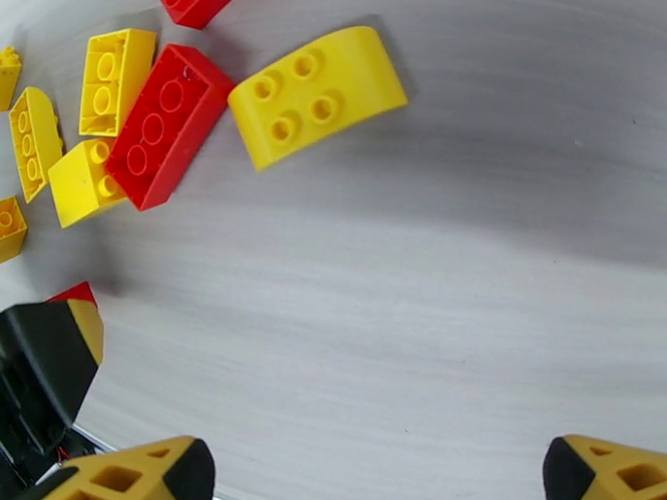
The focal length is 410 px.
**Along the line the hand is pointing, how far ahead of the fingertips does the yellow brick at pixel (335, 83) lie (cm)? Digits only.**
7.6

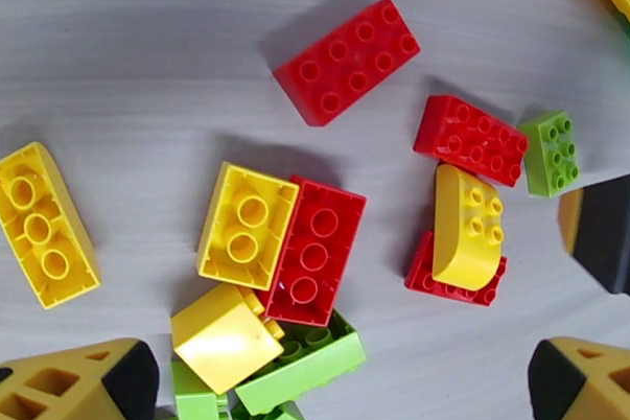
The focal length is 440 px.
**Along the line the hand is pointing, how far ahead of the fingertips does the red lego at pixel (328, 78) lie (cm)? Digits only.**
12.8

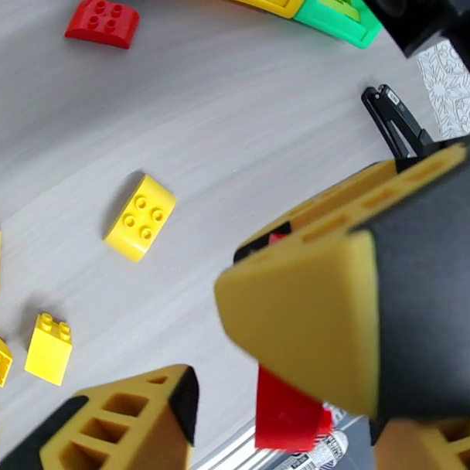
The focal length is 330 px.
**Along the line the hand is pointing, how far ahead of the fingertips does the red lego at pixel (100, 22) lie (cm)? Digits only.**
18.3

